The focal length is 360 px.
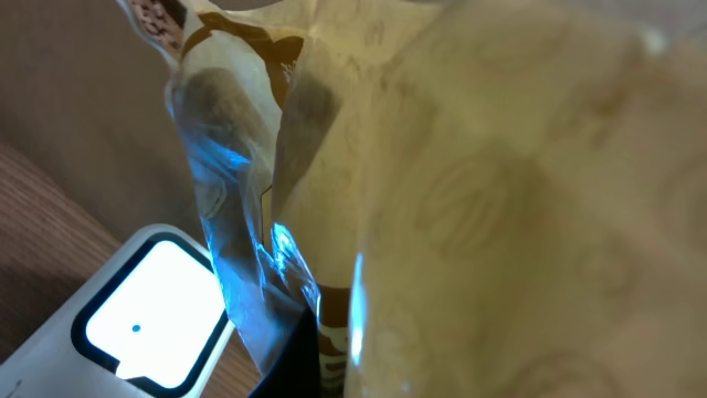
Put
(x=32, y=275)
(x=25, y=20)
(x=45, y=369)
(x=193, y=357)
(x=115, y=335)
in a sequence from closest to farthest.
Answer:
(x=45, y=369)
(x=115, y=335)
(x=193, y=357)
(x=32, y=275)
(x=25, y=20)

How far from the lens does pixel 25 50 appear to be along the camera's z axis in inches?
11.21

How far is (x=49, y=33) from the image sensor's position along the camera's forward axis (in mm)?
280

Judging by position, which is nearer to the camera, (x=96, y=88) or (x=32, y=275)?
(x=32, y=275)

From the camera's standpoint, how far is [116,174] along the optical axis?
30.9cm

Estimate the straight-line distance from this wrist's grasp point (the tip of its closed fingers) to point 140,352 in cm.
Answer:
15.0

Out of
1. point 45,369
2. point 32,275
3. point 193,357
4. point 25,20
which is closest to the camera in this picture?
point 45,369

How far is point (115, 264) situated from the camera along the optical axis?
0.653 ft

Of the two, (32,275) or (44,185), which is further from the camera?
(44,185)

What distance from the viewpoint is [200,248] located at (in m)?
0.238

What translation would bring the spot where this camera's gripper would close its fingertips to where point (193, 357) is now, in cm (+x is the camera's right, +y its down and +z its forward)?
(-9.0, 5.7, 11.0)

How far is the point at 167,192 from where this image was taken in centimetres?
31.1

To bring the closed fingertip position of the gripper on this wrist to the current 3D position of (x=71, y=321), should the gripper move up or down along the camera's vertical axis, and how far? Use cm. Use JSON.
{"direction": "down", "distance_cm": 2.5}

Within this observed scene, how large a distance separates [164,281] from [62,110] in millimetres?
197

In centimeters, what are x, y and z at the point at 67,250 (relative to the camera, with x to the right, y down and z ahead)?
(-21.0, 3.9, 26.4)

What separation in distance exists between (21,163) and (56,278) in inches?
4.20

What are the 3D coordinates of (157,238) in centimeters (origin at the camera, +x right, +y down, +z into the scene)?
(-12.0, 2.5, 22.2)

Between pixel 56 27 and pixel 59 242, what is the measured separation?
0.168 metres

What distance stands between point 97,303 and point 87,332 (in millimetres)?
15

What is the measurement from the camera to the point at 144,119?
295 millimetres

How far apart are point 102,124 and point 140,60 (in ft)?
0.215

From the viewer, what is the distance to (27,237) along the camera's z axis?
0.247 m

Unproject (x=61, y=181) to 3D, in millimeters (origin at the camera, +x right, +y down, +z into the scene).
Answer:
(-243, -13, 298)

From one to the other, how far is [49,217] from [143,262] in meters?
0.125

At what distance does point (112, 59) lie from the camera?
11.12 inches

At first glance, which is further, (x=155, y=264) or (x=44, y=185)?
(x=44, y=185)
